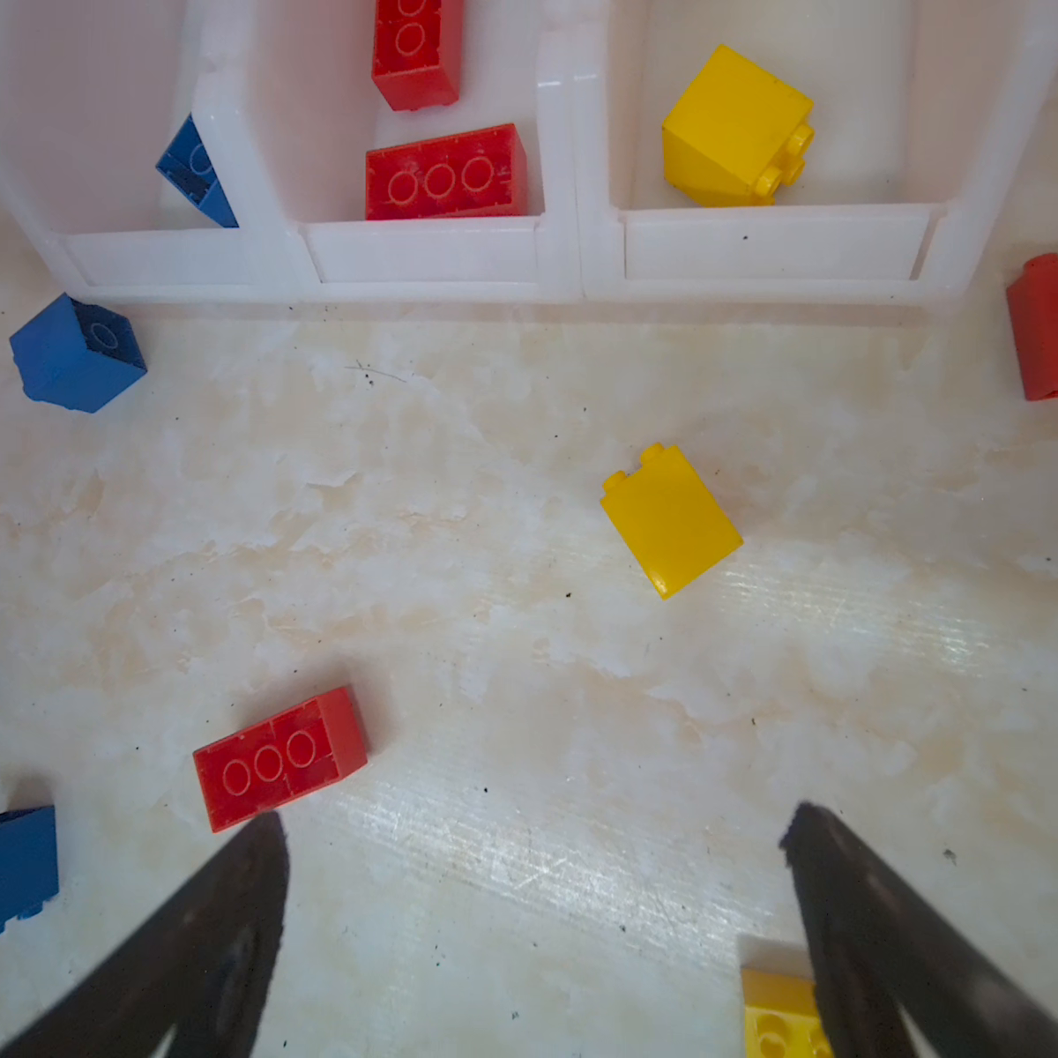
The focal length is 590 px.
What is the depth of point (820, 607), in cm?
21.3
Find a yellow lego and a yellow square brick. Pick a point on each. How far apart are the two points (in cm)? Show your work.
Yellow lego: at (738, 134), depth ≈ 19.8 cm
Yellow square brick: at (791, 1001), depth ≈ 19.3 cm
Difference in the image plane ≈ 26.7 cm
Depth difference = 19.8 − 19.3 = 0.5 cm
Straight-line distance = √(difference in the image plane² + depth difference²) = √(26.7² + 0.5²) = 26.7 cm
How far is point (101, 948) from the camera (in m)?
0.28
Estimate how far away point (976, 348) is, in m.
0.21
